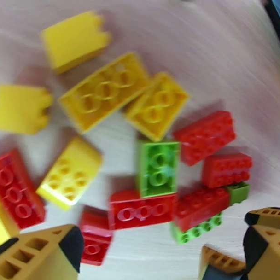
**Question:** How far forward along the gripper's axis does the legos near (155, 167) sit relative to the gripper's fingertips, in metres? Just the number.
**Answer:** 0.076

